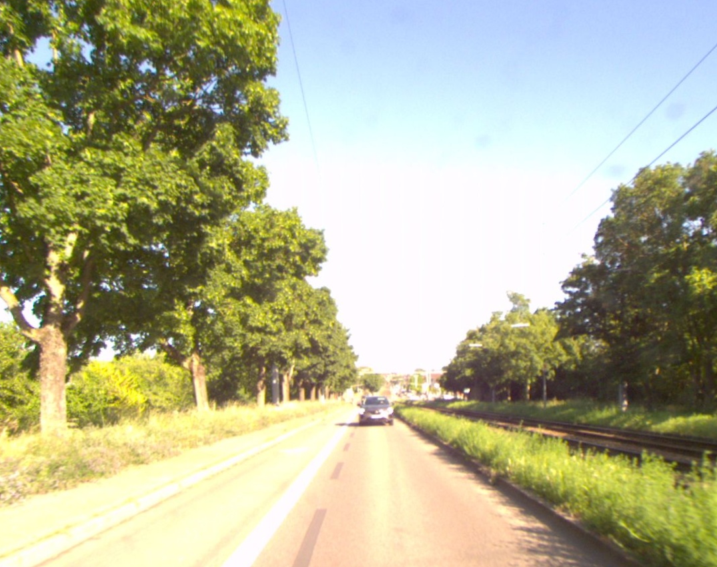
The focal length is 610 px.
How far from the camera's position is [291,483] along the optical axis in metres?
11.3

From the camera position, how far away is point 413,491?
32.7ft

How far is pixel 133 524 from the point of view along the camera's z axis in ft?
26.8

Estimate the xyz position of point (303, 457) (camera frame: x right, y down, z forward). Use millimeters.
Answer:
(-1529, 4841, 16380)

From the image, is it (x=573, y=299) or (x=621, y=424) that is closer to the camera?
(x=621, y=424)

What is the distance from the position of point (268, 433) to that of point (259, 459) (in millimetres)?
9472

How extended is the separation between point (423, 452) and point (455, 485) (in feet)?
20.5

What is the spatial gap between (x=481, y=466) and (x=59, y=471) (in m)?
7.77

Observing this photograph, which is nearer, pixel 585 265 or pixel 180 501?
pixel 180 501

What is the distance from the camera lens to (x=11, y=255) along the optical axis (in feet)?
39.9

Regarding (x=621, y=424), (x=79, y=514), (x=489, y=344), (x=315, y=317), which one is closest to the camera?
(x=79, y=514)

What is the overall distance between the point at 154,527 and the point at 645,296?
2940cm

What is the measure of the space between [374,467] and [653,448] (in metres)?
7.77

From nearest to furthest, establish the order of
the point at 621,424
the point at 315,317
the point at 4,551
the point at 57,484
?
the point at 4,551, the point at 57,484, the point at 621,424, the point at 315,317

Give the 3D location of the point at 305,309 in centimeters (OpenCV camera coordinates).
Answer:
(-294, 162, 3431)

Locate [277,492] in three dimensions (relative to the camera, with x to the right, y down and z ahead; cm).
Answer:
(-145, 371, 1035)

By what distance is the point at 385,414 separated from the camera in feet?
104

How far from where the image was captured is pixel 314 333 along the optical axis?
3439 centimetres

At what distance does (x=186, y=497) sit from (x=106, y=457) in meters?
2.41

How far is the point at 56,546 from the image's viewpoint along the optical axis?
6.41m

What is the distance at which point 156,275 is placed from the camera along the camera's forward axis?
15.0m

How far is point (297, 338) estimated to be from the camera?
112 ft

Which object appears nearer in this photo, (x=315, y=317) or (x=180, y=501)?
(x=180, y=501)
